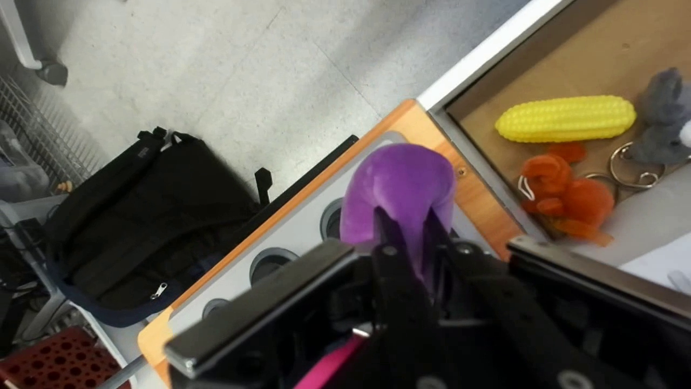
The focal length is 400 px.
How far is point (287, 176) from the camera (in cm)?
96.8
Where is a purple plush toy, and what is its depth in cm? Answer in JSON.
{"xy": [404, 180], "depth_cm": 15.9}
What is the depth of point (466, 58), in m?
0.265
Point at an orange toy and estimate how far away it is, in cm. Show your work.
Position in the image: (572, 200)
Opposite edges: (540, 155), (592, 241)
Span in pixels = √((592 − 540)² + (241 − 155)²) = 100 px
True span ≈ 6.7 cm
Distance = focal length × true span ÷ span in pixels = 400 × 6.7 ÷ 100 = 26.8 cm
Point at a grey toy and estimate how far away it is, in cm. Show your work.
Position in the image: (661, 147)
Opposite edges: (658, 73), (658, 163)
Span in pixels = 163 − 73 = 90 px
True span ≈ 6.0 cm
Distance = focal length × true span ÷ span in pixels = 400 × 6.0 ÷ 90 = 26.7 cm
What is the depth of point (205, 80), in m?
1.005
